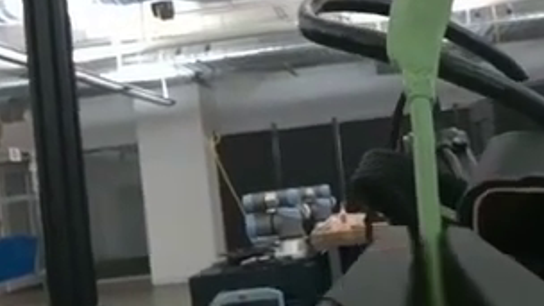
When you look at this photo, can you tell me which of the two, pixel 9,221 or pixel 67,117, is positioned farther away from the camera that took it?
pixel 9,221
ok so pixel 323,93 and pixel 17,267, which one is further away from the camera in this shot
pixel 323,93
What depth would a depth sensor at the camera report for pixel 367,85, in m? Roughly is fine.
4.9 m
Give me the depth of pixel 20,142. Answer in m. Roughly is fine.
4.6 m
Guess how far pixel 240,49 is from the lens. Answer in m. Roughly is fine.
5.2 m
Give an estimate of the distance between pixel 9,221 and pixel 240,49. Answer in m. Roughly is fine.
2.2 m
